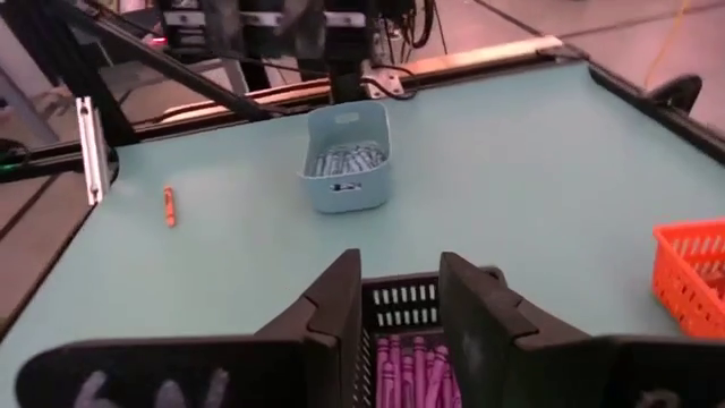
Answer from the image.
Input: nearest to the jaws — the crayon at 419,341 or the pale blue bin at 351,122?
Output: the crayon
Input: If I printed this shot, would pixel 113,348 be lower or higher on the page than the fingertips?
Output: lower
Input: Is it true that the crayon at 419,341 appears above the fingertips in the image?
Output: no
